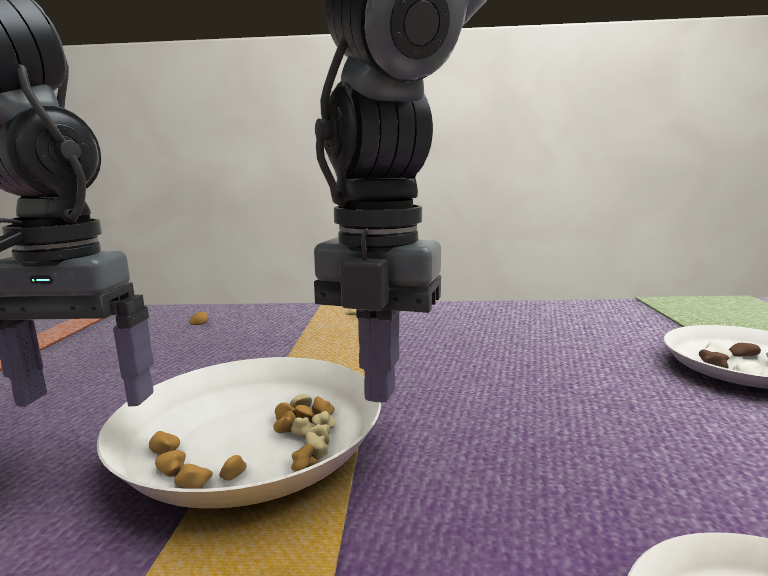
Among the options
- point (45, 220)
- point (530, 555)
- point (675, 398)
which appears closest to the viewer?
point (530, 555)

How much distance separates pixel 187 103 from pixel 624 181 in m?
1.699

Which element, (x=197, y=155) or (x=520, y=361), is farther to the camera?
(x=197, y=155)

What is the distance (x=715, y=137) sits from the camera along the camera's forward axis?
184.6cm

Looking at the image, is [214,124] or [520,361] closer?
[520,361]

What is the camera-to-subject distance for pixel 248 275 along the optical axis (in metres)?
2.069

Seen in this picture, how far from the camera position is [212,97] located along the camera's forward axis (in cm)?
190.7

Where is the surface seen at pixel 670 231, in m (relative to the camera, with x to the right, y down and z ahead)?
(1.112, -0.219, 1.936)

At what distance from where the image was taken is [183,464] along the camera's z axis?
45.1 centimetres

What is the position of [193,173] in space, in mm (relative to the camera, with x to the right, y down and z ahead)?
(-757, -455, 1980)

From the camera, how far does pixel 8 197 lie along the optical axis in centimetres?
204.4

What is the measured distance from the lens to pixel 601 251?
6.458 ft

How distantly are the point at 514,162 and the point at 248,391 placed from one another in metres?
1.589

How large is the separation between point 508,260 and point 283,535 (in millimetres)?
1747

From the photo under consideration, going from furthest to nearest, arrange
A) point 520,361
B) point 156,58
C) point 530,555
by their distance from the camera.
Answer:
point 156,58, point 520,361, point 530,555

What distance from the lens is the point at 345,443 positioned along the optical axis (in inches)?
18.80

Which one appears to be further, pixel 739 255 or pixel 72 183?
pixel 739 255

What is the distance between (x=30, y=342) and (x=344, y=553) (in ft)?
1.117

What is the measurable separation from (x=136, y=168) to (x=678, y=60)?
2082mm

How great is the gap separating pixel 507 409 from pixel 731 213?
184.4 centimetres

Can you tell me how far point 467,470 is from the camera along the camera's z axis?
0.454 meters

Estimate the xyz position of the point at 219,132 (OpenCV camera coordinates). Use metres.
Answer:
(-0.639, -0.604, 1.937)

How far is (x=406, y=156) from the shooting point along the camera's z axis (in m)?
0.365
